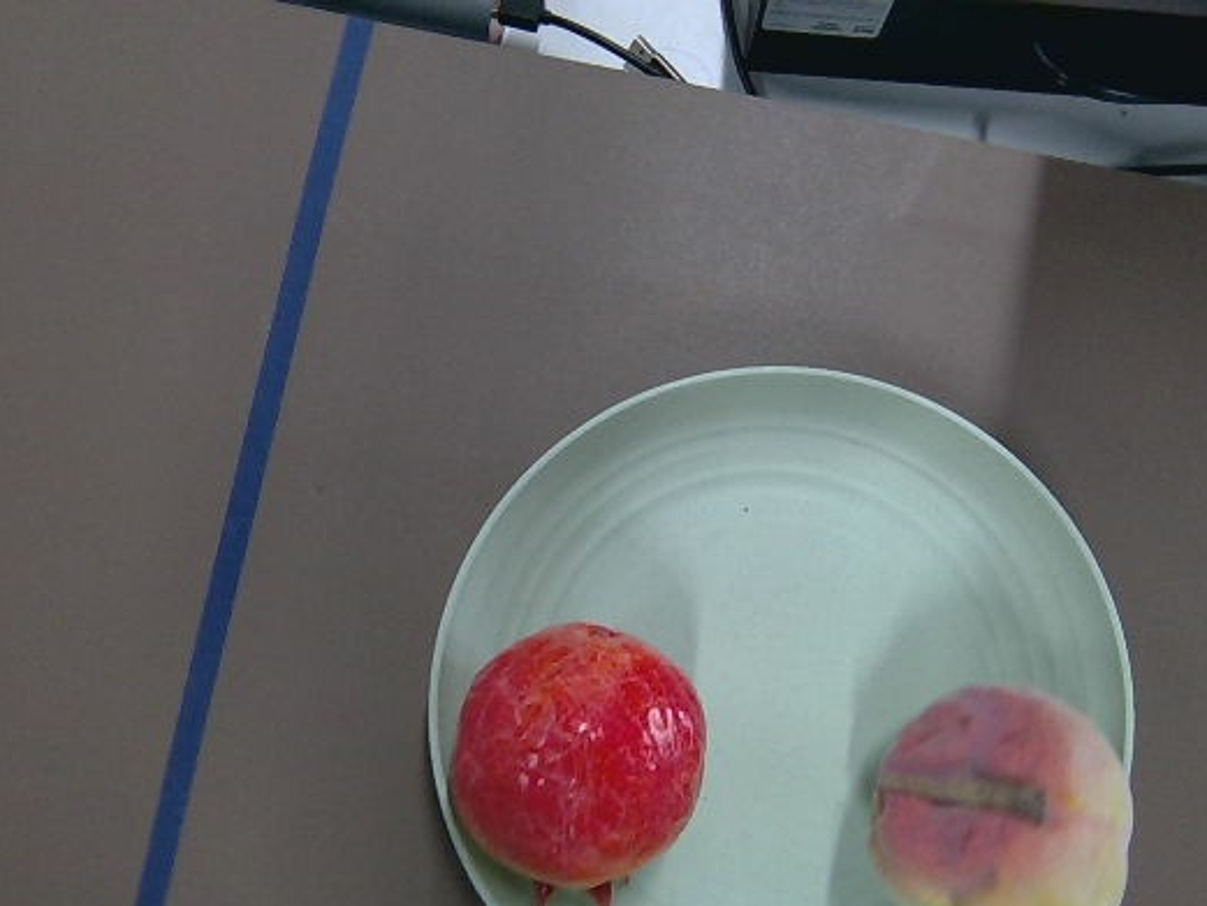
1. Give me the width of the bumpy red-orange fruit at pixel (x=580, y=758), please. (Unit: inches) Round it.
3
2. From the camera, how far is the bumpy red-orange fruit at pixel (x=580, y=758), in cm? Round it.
30
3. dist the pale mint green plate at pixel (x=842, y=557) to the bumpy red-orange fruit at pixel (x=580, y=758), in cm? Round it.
13
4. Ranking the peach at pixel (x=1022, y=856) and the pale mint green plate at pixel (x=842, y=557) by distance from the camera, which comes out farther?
pale mint green plate
